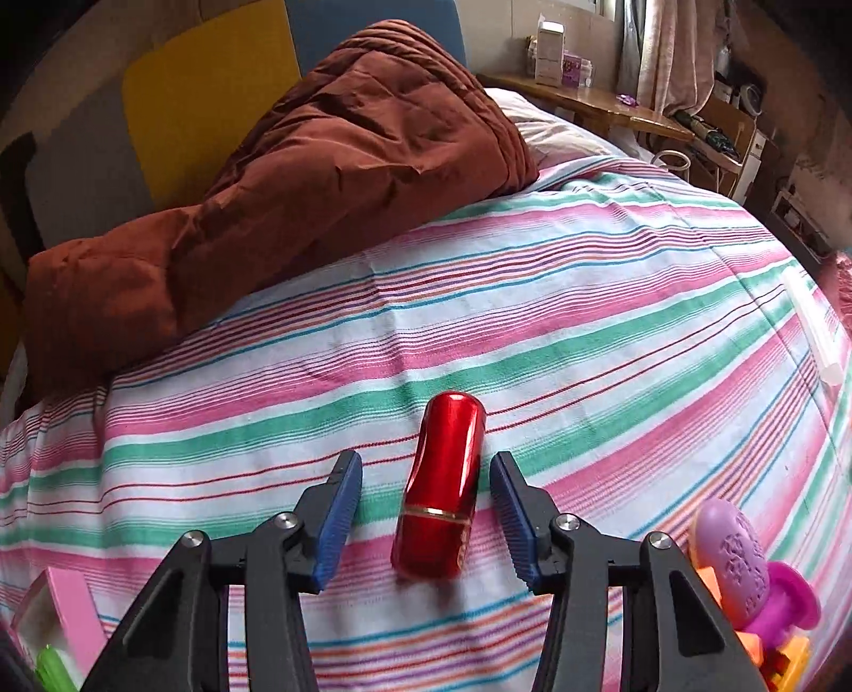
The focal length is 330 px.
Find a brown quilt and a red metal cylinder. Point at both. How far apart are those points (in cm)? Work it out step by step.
Brown quilt: at (388, 138), depth ≈ 19.9 cm
Red metal cylinder: at (439, 501), depth ≈ 10.3 cm
Difference across the image ≈ 22.1 cm
Depth difference = 19.9 − 10.3 = 9.6 cm
Total distance = √(difference across the image² + depth difference²) = √(22.1² + 9.6²) = 24.1 cm
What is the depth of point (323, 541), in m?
0.074
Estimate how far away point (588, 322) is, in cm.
16.8
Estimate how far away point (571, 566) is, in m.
0.061
